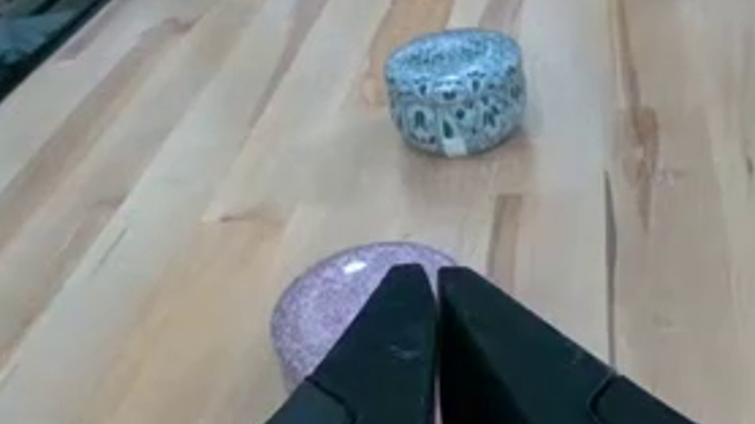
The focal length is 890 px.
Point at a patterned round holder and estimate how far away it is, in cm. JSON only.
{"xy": [457, 77], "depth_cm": 37.3}
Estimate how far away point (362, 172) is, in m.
0.399
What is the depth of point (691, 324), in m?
0.286
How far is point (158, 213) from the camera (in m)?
0.402
